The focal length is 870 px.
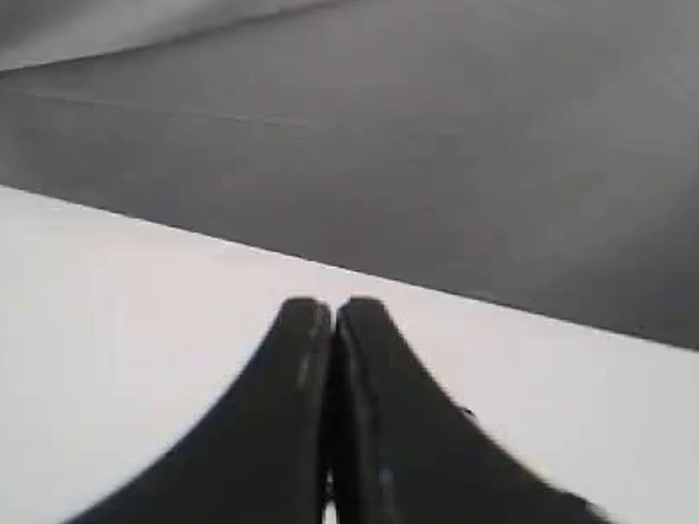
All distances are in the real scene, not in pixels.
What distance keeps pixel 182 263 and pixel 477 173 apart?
1.627ft

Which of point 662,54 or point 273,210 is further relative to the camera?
point 273,210

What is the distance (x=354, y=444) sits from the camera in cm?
8.7

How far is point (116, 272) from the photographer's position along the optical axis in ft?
2.169

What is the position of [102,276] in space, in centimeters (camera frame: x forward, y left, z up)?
(65.7, 18.5, -1.0)

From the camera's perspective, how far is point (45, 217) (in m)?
0.704

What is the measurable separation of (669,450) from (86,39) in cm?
81.7

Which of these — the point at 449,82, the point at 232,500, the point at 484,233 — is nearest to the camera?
the point at 232,500

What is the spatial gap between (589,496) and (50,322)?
0.370 meters

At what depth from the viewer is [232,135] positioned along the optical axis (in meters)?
1.108

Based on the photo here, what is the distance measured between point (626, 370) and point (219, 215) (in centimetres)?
68.9

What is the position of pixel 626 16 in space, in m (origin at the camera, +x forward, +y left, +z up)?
(0.918, -0.293, 0.259)

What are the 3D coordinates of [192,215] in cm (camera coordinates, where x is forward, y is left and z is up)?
(120.0, 21.5, 6.3)

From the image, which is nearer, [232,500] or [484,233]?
[232,500]

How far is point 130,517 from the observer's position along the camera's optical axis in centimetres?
6.6

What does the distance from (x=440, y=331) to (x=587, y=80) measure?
18.17 inches

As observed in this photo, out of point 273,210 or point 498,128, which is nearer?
point 498,128

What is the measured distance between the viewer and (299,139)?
1.088m

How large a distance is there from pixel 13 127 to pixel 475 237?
2.088 ft

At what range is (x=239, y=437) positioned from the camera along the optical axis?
3.18 inches

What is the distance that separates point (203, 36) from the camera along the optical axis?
40.85 inches

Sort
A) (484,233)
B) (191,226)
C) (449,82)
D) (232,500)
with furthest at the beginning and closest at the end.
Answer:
(191,226) → (484,233) → (449,82) → (232,500)

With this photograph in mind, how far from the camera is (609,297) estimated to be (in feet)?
3.714
